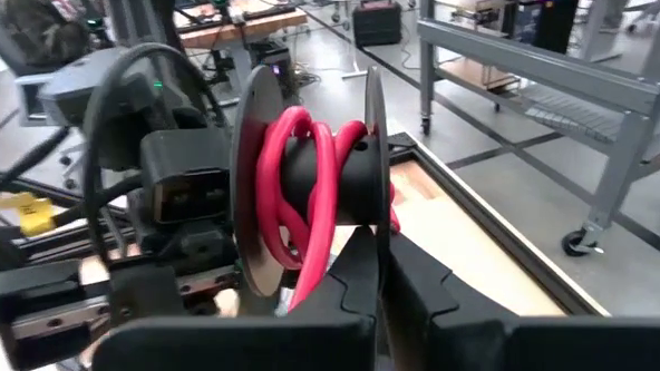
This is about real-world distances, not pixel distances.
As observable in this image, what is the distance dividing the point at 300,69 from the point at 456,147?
2112mm

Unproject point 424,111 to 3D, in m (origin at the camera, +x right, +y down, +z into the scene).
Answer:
(0.597, -0.466, 2.269)

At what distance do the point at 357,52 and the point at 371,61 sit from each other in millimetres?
383

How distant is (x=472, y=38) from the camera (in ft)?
5.199

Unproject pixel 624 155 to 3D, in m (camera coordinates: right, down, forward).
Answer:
(0.953, -0.097, 1.131)

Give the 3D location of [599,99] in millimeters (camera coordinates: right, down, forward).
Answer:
(872, -278, 1135)

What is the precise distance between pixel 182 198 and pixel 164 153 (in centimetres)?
2.7

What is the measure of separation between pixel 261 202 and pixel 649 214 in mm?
1999

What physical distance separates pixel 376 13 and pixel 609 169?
127.36 inches

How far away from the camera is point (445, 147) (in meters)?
2.171

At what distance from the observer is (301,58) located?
4.068 meters

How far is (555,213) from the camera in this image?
1600 mm

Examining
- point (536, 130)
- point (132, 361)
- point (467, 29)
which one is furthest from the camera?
point (536, 130)

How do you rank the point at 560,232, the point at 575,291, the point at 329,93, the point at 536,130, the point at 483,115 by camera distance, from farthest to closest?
the point at 329,93 → the point at 483,115 → the point at 536,130 → the point at 560,232 → the point at 575,291

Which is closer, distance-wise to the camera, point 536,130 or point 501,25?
point 501,25

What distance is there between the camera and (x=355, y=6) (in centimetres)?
387.9

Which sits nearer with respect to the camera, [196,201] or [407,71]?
[196,201]

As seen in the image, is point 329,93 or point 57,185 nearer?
point 57,185

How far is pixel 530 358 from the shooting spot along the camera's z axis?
0.113 feet

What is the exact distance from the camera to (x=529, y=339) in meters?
0.034

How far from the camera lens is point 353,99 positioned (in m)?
2.957

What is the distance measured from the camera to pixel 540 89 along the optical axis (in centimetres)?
155.3

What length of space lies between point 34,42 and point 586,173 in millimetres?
3036
